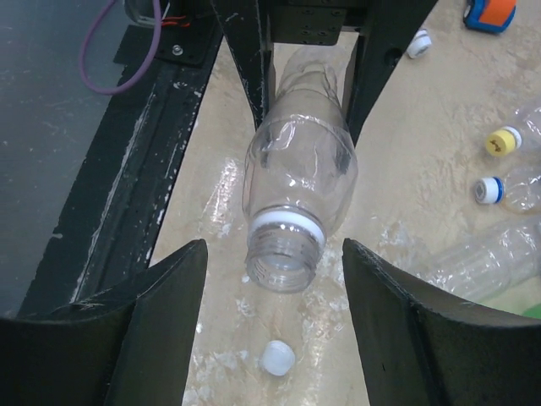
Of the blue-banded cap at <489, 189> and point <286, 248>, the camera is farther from the blue-banded cap at <489, 189>.
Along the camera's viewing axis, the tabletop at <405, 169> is 41cm out.
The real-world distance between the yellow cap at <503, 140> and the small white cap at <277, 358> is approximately 34cm.
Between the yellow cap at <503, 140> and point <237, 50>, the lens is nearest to point <237, 50>.
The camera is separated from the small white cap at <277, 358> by 34cm.
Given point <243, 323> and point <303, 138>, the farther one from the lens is point <243, 323>.
